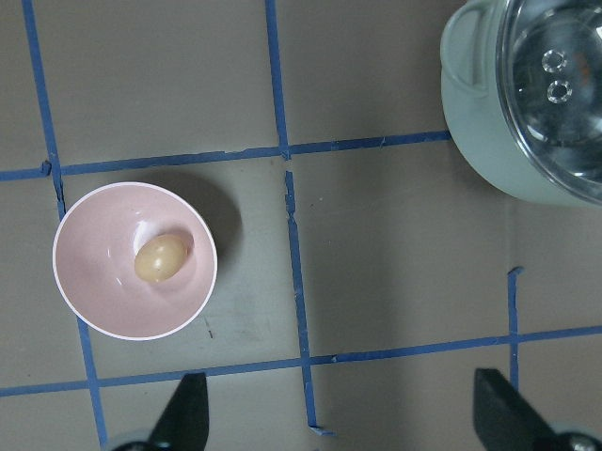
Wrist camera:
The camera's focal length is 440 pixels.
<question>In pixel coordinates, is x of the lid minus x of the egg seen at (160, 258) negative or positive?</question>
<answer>positive</answer>
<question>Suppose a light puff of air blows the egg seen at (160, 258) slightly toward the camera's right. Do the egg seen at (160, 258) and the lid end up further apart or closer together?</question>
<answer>closer together</answer>
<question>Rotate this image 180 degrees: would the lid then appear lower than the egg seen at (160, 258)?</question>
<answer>yes</answer>
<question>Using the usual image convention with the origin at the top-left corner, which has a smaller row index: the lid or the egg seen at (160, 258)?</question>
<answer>the lid</answer>
